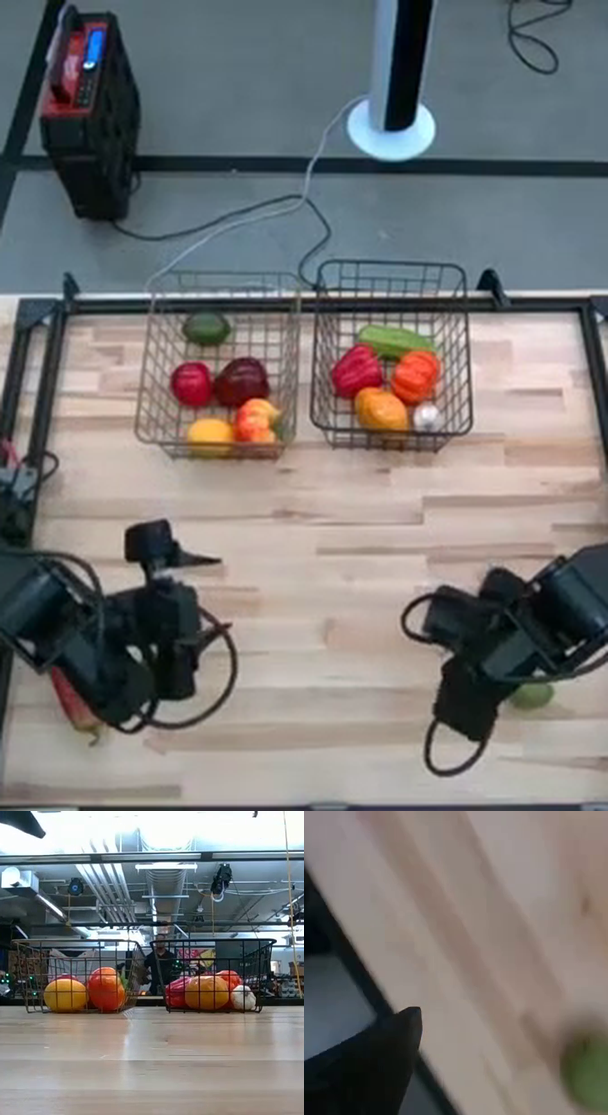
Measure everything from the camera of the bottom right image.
Work out how far the gripper fingertips are from the small green fruit at pixel <596, 1075>. Answer: Around 4.5 inches
